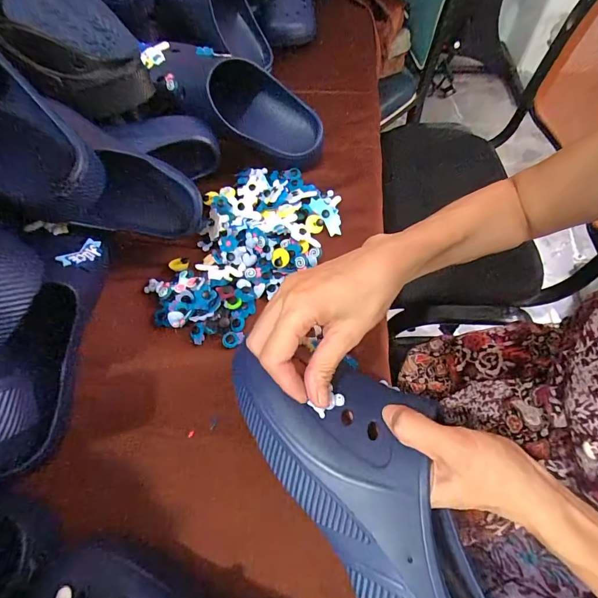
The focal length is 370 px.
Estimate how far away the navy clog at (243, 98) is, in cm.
51.2
